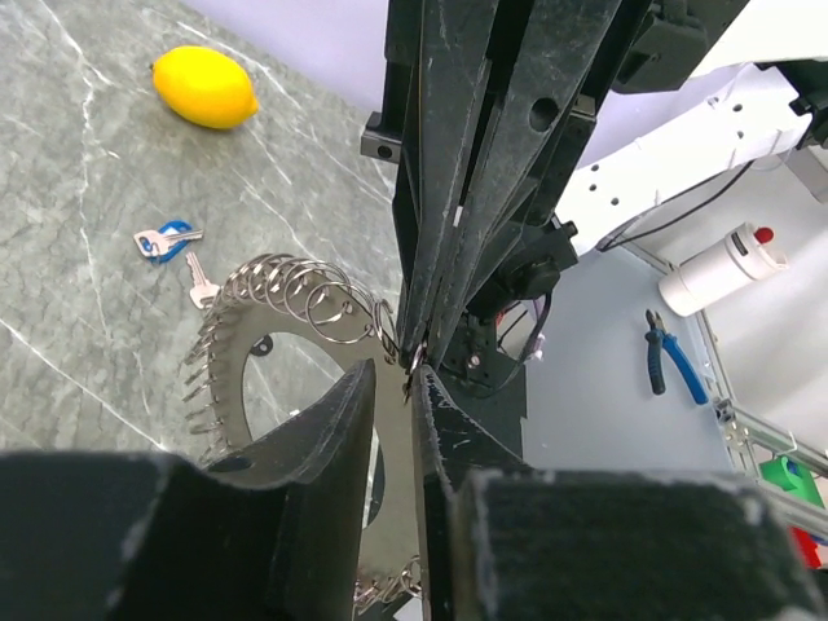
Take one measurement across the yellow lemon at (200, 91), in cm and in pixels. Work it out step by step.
Physical size ≈ 7.0 cm
Edge pixels: (178, 114), (232, 60)
Size in the image = √((232 − 178)² + (114 − 60)²) = 76 px
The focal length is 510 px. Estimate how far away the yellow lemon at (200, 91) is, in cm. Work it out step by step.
Distance from the camera = focal length × physical size / size in the image = 510 × 7.0 / 76 = 47.0 cm
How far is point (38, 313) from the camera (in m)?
0.324
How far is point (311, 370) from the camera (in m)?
0.413
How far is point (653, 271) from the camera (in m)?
0.877
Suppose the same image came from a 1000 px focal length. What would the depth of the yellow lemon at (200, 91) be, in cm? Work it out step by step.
Distance from the camera = focal length × physical size / size in the image = 1000 × 7.0 / 76 = 92.1 cm
